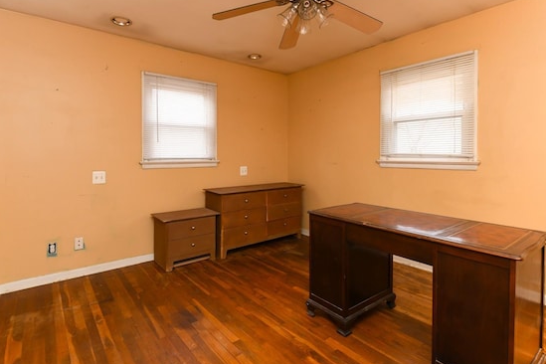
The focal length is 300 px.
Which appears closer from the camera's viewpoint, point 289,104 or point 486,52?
point 486,52

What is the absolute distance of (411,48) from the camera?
328cm

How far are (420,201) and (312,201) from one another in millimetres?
1597

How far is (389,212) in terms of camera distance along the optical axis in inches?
91.4

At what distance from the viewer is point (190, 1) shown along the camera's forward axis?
8.35 ft

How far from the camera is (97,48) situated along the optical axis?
310 centimetres

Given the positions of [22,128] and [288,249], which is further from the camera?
[288,249]

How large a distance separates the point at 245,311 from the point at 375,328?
3.27 ft

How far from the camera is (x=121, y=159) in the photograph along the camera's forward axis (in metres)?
3.30

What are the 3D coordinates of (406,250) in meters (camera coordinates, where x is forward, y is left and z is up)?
(1.77, -0.78, -0.40)

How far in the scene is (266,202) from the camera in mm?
4040

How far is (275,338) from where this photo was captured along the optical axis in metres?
2.05

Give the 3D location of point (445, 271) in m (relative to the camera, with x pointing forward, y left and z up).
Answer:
(1.57, -0.89, -0.46)

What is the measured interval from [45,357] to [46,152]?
6.19 ft

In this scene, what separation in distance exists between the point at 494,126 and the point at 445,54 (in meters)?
0.88

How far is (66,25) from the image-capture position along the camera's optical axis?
291 cm

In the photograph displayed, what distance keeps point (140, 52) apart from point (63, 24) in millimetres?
734

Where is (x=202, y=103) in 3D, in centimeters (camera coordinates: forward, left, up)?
(389, 93, 102)

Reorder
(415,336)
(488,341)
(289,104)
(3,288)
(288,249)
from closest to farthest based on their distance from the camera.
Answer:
(488,341), (415,336), (3,288), (288,249), (289,104)

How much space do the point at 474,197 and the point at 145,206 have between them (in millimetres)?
3491

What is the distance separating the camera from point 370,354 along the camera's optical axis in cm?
189

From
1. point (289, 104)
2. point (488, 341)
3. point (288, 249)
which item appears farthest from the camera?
point (289, 104)

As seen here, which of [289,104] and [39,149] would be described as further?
[289,104]
